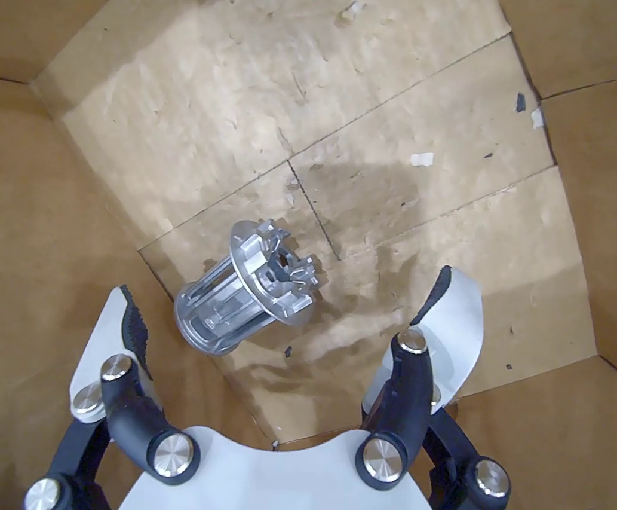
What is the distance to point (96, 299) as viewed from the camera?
0.136 metres

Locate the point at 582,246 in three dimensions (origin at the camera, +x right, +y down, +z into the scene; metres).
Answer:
(0.138, -0.004, 0.144)

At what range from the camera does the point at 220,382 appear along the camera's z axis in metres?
0.192

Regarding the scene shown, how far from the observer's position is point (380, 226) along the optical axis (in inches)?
6.14

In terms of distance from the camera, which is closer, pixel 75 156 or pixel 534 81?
pixel 534 81

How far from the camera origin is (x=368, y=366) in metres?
0.183

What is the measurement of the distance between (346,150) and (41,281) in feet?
0.498

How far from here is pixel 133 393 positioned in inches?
2.71

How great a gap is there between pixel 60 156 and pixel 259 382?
183 millimetres

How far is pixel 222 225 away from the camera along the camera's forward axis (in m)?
0.165

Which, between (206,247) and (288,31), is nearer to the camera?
(288,31)

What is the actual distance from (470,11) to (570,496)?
21.3 cm

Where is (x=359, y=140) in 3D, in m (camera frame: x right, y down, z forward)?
(0.024, -0.056, 0.144)

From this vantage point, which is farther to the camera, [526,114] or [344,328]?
[344,328]

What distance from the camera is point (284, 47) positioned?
13.4 centimetres

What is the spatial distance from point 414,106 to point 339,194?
0.053 meters

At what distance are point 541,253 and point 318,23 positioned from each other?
15.8cm

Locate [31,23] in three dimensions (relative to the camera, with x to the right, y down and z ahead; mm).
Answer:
(-126, -107, 116)

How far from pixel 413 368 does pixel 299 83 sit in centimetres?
13.2

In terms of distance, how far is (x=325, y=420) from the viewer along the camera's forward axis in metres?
0.200

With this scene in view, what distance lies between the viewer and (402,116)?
0.138 m
